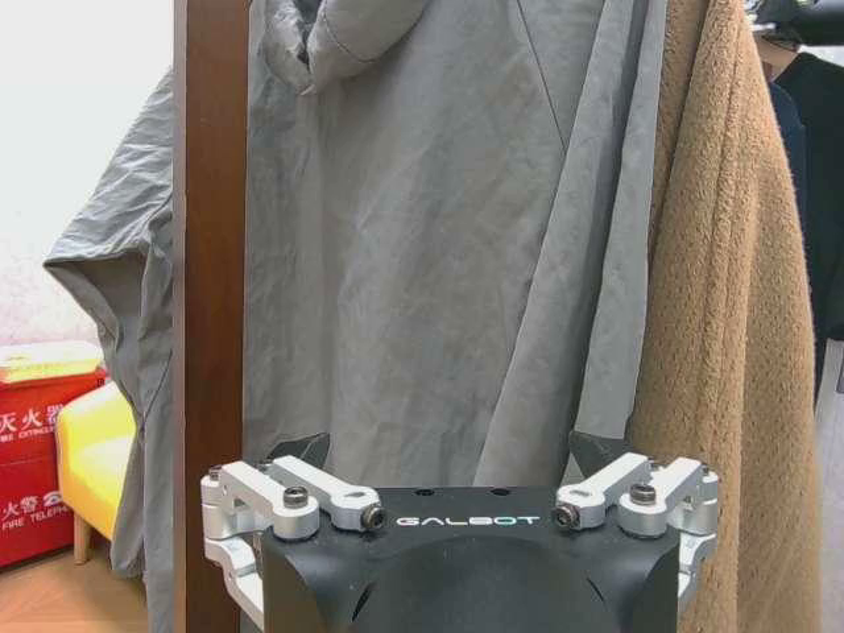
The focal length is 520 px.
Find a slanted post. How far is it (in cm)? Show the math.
Pixel: (212, 318)
Edge pixels: (176, 315), (243, 317)
Size in the image = sqrt((243 - 176)^2 + (317 - 315)^2) = 67 px
Actual size: about 4.0 cm
Distance from the camera = focal length * actual size / size in the image = 520 * 4.0 / 67 = 31.0 cm
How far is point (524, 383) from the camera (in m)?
0.23
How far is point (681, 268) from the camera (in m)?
0.25
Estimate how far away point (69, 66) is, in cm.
145.1
